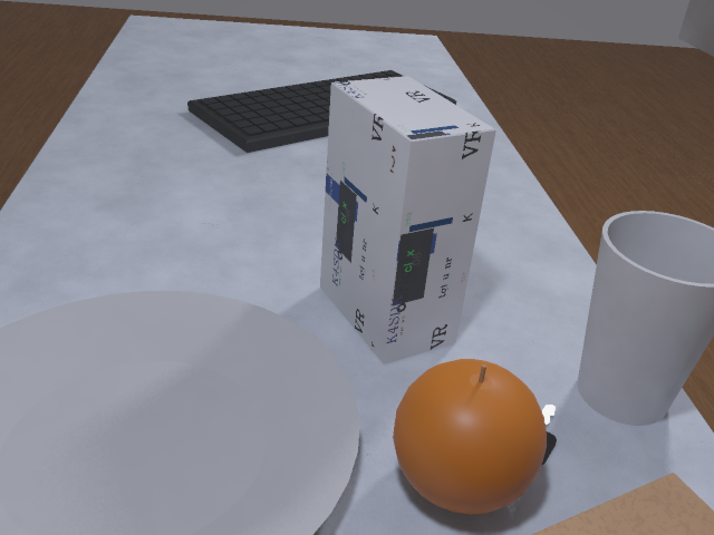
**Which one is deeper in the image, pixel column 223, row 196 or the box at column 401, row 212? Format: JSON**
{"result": "pixel column 223, row 196"}

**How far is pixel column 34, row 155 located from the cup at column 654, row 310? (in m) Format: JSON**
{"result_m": 2.654}

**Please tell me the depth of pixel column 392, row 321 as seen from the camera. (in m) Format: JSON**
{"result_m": 0.453}

